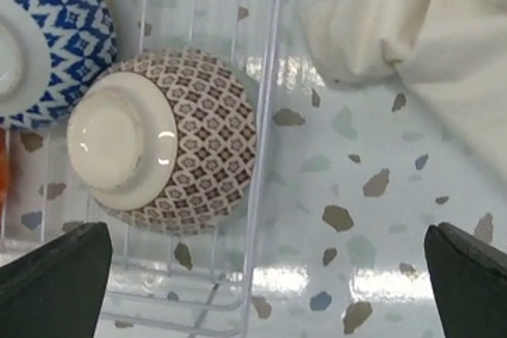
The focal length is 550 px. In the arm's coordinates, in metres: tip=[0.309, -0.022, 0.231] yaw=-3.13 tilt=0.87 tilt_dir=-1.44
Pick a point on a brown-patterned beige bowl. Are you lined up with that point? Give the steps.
Brown-patterned beige bowl: pixel (161, 136)
Where the gripper would land if lowered straight down: (313, 188)
Offset right in the picture ~ -0.072 m
Offset up in the picture ~ 0.031 m
Picture right, in the arm's axes = (cos(yaw), sin(yaw)) = (cos(-3.13), sin(-3.13)) = (-1.000, -0.012)
Picture up, in the arm's axes = (-sin(yaw), cos(yaw)) = (0.012, -1.000)
Move = offset right * picture right + offset up * picture up = -0.072 * (-1.000, -0.012) + 0.031 * (0.012, -1.000) = (0.072, -0.030) m
Target = tip + move = (0.309, -0.022) + (0.072, -0.030) = (0.381, -0.052) m
Length of the move = sqrt(0.072**2 + (-0.030)**2) = 0.078 m
Lined up (within 0.02 m)? 0.078 >= 0.02, so no
